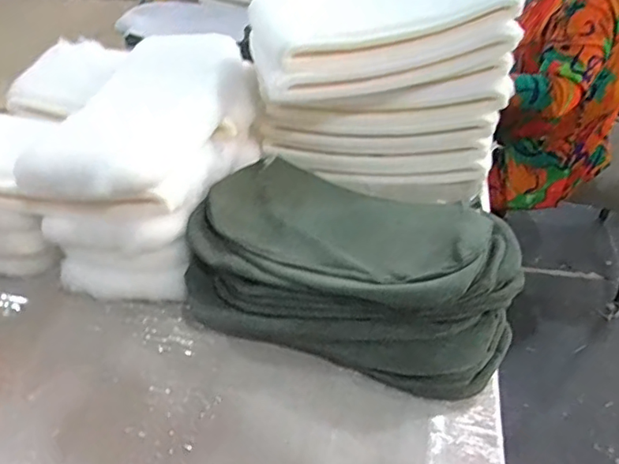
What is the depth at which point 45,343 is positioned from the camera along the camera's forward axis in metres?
0.86

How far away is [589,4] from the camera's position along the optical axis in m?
1.22

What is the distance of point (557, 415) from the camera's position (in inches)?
60.20

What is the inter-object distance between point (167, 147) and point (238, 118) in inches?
7.94

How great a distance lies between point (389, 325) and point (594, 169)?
1102 mm

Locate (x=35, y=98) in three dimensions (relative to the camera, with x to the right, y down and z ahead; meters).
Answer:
(-0.512, -0.251, 1.032)

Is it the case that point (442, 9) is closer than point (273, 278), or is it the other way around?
point (273, 278)

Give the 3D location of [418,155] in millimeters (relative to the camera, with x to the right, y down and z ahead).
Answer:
(222, -156, 1086)

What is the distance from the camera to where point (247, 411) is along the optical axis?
2.462 feet

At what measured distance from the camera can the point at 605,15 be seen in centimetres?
120.5

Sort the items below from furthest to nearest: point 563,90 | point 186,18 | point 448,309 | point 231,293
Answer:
point 186,18 > point 563,90 > point 231,293 > point 448,309

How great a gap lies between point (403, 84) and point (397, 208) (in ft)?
0.82

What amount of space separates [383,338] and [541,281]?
1.35 metres

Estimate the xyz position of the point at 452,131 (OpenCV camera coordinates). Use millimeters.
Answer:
(279, -197, 1043)

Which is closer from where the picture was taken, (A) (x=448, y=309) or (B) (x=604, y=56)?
(A) (x=448, y=309)

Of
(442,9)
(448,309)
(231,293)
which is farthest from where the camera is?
(442,9)

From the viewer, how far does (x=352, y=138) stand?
1076 millimetres

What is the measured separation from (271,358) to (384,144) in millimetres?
498

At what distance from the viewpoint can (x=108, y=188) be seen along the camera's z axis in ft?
2.44

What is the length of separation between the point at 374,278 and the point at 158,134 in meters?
0.39

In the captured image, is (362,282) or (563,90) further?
(563,90)

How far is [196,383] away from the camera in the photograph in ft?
2.59

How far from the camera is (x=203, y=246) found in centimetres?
83.4
